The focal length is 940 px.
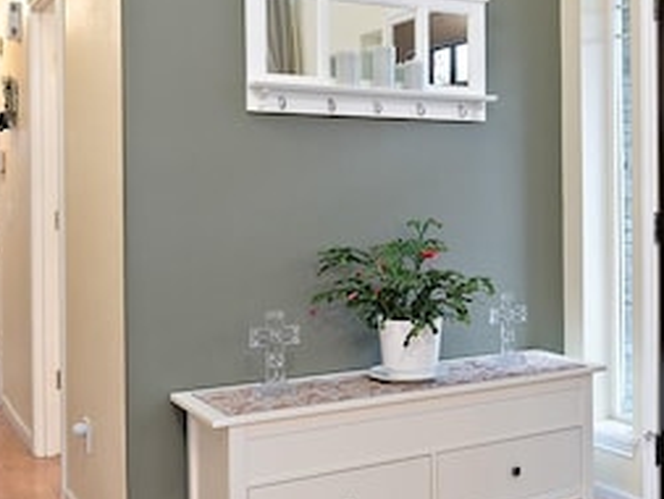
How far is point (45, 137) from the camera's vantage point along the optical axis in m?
4.53

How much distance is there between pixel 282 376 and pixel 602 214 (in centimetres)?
153

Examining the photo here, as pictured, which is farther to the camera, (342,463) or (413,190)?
(413,190)

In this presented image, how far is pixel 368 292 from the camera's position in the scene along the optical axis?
3.34 meters

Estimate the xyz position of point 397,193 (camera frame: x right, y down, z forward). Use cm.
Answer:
(26, -21, 356)

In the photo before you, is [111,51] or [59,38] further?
[59,38]

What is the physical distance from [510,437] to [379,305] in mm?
657

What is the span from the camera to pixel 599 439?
372 centimetres

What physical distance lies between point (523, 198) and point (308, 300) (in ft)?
3.46

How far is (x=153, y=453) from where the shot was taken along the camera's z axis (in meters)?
3.20

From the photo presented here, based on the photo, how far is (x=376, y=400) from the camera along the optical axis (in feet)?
9.93

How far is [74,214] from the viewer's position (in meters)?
3.73

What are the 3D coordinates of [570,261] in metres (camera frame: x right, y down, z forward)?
(1.01, 0.05, 3.90)

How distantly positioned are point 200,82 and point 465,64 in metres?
1.07

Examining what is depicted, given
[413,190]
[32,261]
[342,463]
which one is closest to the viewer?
[342,463]

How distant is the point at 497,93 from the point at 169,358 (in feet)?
5.41

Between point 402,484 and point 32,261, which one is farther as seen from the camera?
point 32,261

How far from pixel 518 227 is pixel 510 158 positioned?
0.93 feet

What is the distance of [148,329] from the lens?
3.17 m

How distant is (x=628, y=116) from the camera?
3701mm

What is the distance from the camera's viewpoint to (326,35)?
3.37 metres

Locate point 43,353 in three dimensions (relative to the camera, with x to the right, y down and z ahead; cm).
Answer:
(-135, 49, 476)

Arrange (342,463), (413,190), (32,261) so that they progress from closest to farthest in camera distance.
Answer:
(342,463) → (413,190) → (32,261)
